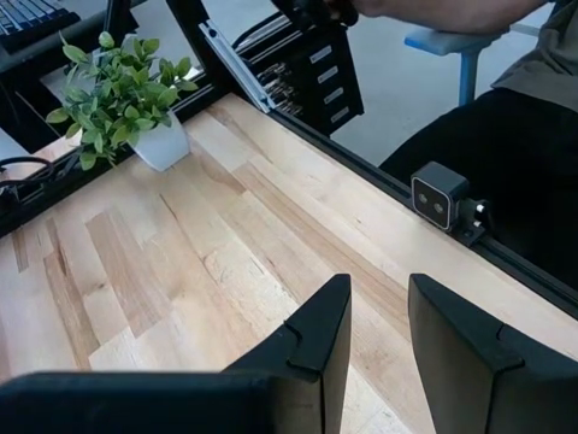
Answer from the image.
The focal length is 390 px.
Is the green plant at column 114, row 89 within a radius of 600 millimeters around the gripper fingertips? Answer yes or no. yes
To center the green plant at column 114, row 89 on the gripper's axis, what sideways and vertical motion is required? 266 millimeters to the left, then 46 millimeters up
